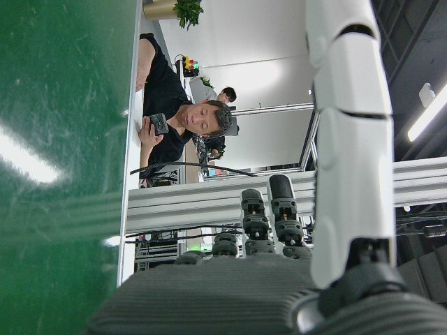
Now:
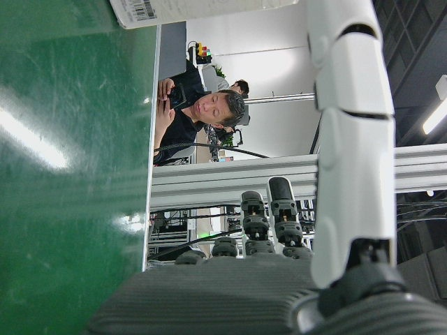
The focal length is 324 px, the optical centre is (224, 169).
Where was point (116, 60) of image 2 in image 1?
[84, 92]
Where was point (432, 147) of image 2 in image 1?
[409, 163]
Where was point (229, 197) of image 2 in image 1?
[210, 218]
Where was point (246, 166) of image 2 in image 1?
[227, 186]
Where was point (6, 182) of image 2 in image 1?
out of view
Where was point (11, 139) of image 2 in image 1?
out of view
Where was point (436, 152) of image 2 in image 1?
[413, 168]
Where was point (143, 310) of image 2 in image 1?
on the gripper
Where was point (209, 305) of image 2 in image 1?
on the gripper
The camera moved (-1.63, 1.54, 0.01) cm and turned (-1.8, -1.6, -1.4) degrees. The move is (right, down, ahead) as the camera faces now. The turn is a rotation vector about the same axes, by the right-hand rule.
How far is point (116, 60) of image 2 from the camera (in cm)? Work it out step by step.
In image 1: (84, 92)
Lens distortion: small
Without the rotation = (84, 92) rotated by (1.8, 1.6, 1.4) degrees = (96, 79)
Parallax in x = 96 - 116 = -20 px
Pixels from centre = 96 - 224 = -128 px
Depth = (focal length * move right - pixels from centre * move ahead) / parallax = (324 * (-1.63) - (-128) * 0.01) / (-20) = (-528.12 - (-1.28)) / (-20) = -526.84 / (-20) = 26.3 cm
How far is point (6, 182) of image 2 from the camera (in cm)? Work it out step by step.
In image 1: out of view, so can't triangulate
Estimated depth ~ 12.2 cm
